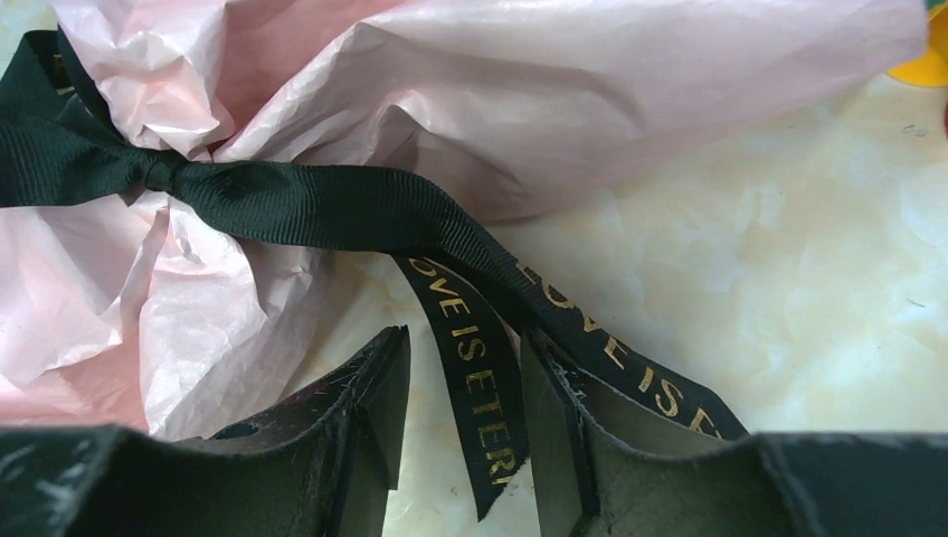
The lateral move that lines the hand up with the black gold-lettered ribbon is 2.7 cm to the left.
